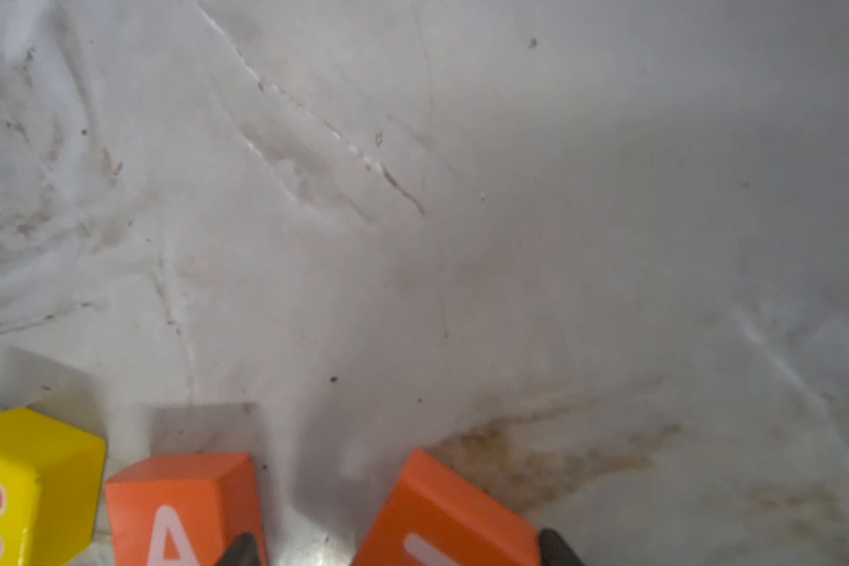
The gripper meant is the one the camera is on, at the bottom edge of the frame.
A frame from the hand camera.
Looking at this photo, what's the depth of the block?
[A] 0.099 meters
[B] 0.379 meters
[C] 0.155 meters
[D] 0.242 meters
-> [A]
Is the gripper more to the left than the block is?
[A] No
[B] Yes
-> [A]
